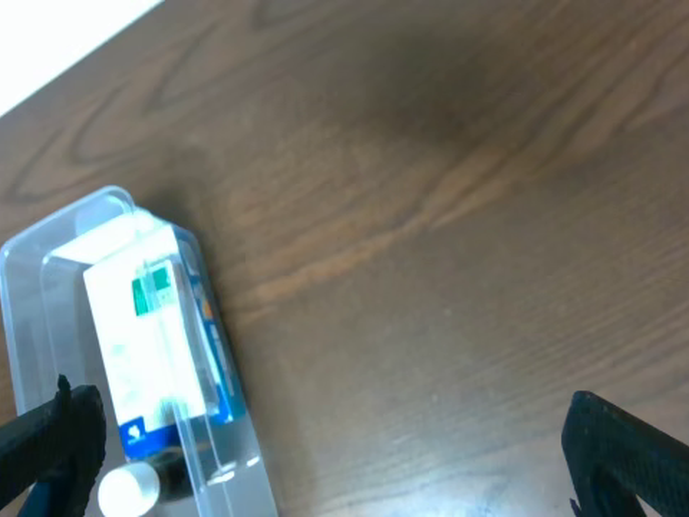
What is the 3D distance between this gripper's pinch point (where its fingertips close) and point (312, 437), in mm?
289

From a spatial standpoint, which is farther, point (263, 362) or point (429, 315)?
point (263, 362)

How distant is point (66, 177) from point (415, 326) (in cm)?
38.8

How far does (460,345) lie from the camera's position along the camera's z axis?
342mm

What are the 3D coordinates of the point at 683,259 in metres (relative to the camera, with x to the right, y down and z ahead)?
(0.224, 0.001, 0.310)

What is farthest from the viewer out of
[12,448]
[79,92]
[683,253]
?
[79,92]

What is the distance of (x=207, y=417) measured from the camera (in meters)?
0.332

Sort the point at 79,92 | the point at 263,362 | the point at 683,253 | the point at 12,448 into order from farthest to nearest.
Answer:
the point at 79,92
the point at 263,362
the point at 683,253
the point at 12,448

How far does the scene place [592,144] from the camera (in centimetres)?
33.6

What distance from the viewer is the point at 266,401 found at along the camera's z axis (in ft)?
1.241

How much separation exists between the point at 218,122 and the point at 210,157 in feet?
0.111

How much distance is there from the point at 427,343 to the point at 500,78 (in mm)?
212

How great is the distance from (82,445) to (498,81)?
0.367 meters

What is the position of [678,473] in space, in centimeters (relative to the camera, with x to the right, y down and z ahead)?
(4.6, 3.0, 6.5)

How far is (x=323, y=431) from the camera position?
0.361 metres

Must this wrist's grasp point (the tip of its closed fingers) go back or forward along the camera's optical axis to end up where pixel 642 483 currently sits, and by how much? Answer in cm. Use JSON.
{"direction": "back", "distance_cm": 2.3}

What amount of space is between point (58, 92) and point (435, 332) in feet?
1.548

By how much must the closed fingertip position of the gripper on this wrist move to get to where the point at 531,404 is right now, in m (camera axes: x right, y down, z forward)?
(0.131, 0.066, 0.228)

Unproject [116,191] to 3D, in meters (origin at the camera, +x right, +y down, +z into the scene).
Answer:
(-0.166, -0.049, 0.335)

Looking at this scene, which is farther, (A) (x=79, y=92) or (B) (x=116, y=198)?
(A) (x=79, y=92)

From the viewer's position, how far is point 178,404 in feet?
1.084

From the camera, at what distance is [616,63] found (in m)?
0.339

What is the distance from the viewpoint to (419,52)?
38.4 centimetres

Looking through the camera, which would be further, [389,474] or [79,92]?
[79,92]

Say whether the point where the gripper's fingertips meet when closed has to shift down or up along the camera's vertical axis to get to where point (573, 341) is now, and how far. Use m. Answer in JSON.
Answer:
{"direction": "down", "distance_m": 0.022}

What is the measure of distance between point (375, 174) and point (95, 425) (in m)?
0.315

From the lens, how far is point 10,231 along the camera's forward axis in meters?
0.488
